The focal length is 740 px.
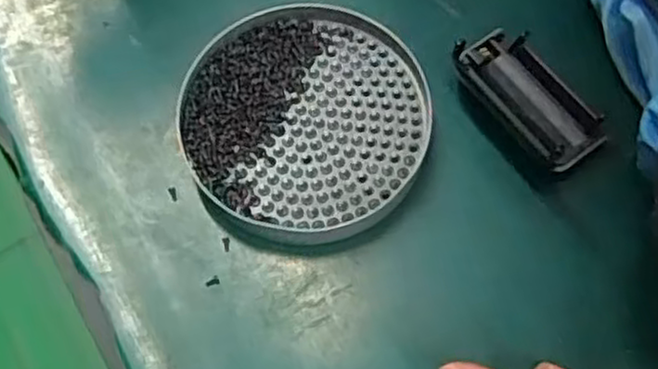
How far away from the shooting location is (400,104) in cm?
34.9

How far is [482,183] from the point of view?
34.7cm

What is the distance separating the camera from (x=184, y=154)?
33.6 centimetres

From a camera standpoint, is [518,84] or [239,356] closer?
[239,356]

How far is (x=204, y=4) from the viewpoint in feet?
1.279

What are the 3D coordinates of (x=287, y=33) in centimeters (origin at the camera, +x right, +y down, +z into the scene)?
(-2.0, -7.3, 36.0)

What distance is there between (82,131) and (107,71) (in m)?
0.035

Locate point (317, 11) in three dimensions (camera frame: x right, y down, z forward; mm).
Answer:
(-5, -85, 362)

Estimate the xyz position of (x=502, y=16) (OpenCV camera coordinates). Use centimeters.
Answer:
(8.9, -8.6, 37.7)

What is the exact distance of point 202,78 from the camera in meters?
0.349

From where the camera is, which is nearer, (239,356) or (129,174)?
(239,356)

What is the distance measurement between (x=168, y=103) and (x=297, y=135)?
0.230ft

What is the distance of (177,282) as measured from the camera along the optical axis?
32.8cm

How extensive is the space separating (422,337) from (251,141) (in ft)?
0.386

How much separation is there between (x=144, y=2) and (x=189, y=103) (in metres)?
0.081

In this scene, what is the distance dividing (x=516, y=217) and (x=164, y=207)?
162 millimetres

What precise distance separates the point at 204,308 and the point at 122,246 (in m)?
0.048

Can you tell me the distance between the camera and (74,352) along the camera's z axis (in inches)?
13.06

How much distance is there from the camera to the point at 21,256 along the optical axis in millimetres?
346

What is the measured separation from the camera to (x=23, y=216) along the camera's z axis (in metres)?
0.350

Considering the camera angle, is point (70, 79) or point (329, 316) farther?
point (70, 79)
